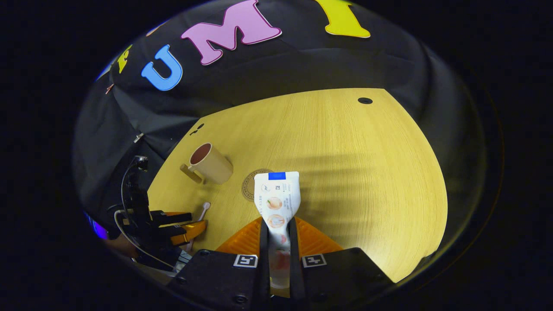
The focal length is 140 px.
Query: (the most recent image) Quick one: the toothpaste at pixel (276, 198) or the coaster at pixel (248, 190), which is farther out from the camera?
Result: The coaster
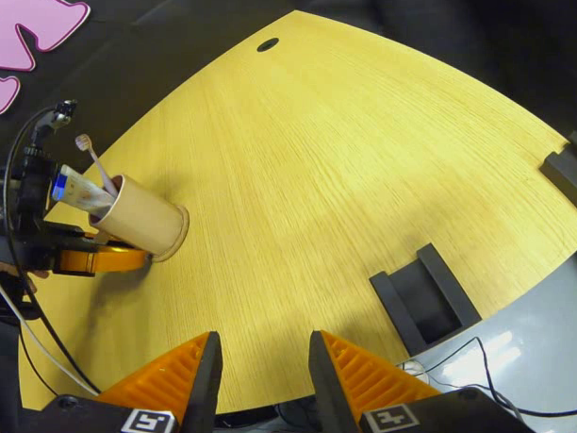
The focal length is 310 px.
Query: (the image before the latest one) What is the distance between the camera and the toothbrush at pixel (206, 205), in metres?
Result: Approx. 0.308 m
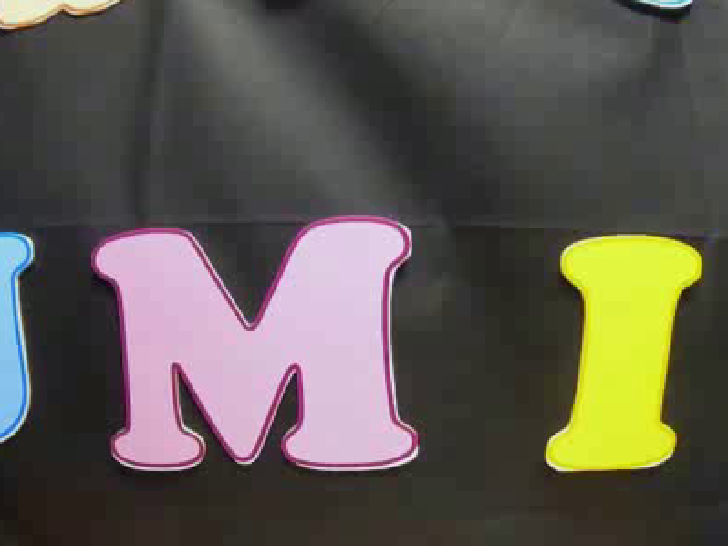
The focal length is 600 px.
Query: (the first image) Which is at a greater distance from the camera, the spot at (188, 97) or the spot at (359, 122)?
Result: The spot at (188, 97)
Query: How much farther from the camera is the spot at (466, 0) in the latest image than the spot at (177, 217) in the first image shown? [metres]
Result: 0.362 m
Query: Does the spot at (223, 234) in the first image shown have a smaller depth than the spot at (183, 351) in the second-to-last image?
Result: No
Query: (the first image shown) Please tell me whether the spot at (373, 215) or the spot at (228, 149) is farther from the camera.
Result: The spot at (228, 149)
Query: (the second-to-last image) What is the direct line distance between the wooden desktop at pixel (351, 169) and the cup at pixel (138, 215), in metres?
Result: Approx. 0.233 m
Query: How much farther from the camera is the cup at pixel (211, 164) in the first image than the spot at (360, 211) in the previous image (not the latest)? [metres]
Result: 0.048 m
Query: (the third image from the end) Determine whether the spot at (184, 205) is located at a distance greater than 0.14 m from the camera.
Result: Yes
